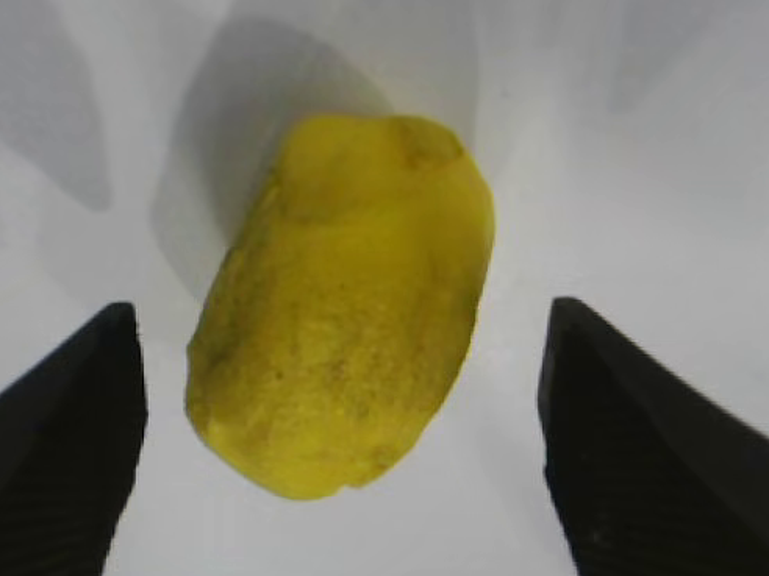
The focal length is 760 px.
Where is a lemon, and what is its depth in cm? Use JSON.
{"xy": [343, 303], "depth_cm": 11.5}
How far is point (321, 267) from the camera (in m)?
0.116
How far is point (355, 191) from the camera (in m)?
0.119
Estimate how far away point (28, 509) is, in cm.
7.8
